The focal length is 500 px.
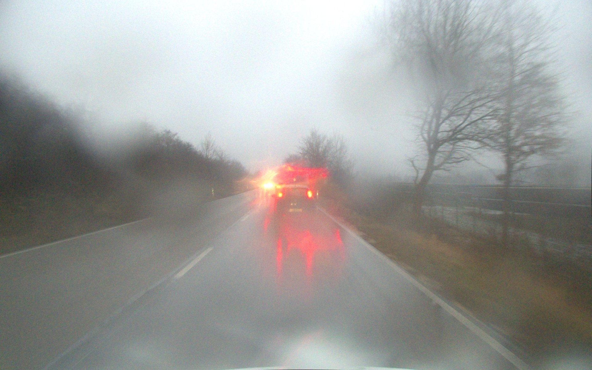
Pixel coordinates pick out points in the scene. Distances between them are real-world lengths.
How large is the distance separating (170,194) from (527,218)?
30.7 meters

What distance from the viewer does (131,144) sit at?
34.3m

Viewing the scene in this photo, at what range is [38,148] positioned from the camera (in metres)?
20.4

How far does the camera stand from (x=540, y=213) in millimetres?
13798

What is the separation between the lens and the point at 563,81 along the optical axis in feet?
61.1

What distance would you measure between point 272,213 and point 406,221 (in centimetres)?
1169

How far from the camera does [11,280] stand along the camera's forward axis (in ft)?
25.2

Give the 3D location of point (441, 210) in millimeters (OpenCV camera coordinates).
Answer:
(7358, 1424, 26064)

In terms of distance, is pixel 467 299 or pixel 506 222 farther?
pixel 506 222

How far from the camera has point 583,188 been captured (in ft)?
42.9

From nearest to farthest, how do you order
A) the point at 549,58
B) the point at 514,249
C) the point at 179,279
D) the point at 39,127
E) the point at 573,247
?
the point at 179,279 < the point at 573,247 < the point at 514,249 < the point at 549,58 < the point at 39,127

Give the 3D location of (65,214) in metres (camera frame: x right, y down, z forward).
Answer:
(-9.45, 1.24, 19.99)

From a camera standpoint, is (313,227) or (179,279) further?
(313,227)

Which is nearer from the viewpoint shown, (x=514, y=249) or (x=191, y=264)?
(x=191, y=264)

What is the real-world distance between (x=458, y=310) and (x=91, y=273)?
19.5ft

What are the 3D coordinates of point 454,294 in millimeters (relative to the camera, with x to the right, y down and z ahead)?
(2198, 1531, 7103)

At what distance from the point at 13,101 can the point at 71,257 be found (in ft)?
40.6

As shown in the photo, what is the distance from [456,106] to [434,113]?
2398 millimetres

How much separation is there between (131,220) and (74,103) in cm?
1106

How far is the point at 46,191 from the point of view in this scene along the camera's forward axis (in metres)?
20.8

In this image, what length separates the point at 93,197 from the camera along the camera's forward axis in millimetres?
24806

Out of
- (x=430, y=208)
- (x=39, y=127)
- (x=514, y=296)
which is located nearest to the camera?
(x=514, y=296)

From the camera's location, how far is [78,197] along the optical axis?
23.5 metres
